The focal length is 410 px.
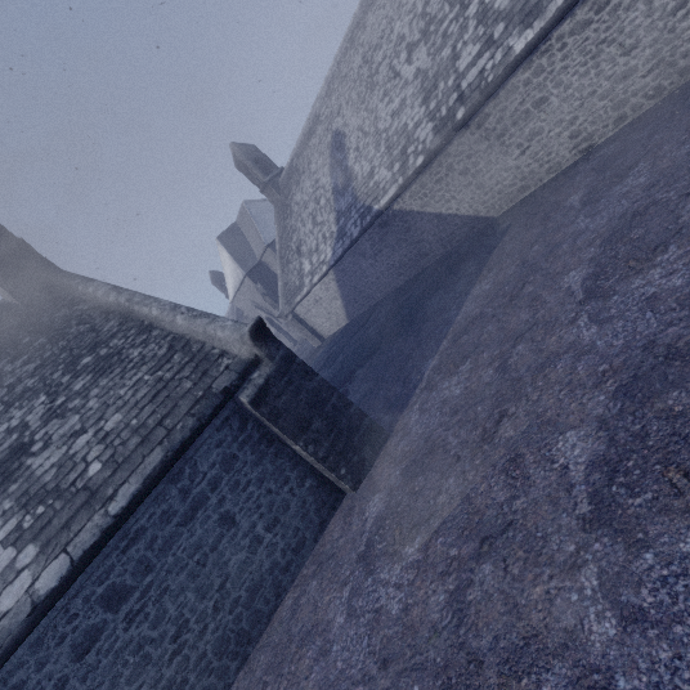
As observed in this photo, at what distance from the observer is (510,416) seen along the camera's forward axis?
526 centimetres

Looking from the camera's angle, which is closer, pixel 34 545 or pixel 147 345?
pixel 34 545

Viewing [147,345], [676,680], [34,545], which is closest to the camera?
[676,680]

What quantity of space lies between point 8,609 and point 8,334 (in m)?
7.13

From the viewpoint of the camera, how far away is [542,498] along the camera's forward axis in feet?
13.1

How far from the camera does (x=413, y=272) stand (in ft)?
55.7

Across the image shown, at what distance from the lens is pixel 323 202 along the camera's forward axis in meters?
20.2

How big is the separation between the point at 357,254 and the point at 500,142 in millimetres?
8160

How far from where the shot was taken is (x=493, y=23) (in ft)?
32.1

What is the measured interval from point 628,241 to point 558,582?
4.80 m

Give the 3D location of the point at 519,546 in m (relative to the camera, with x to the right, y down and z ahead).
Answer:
(1.59, 1.82, 3.84)

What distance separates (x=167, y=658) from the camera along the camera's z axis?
19.8ft

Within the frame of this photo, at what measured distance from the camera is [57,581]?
5.60 m

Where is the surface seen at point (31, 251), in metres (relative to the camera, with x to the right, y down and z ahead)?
(-8.74, -2.63, 11.43)

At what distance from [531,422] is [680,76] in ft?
28.0

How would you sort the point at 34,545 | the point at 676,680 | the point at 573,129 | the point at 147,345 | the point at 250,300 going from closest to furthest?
the point at 676,680 → the point at 34,545 → the point at 147,345 → the point at 573,129 → the point at 250,300

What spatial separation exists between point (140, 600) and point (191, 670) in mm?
1220

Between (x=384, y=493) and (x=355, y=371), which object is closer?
(x=384, y=493)

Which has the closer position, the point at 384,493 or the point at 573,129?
the point at 384,493

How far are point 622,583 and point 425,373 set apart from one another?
5710 mm

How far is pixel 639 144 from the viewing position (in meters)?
7.82

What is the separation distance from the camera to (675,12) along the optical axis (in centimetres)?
744

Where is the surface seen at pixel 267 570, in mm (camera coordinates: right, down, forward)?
(-1245, 3596, 6804)
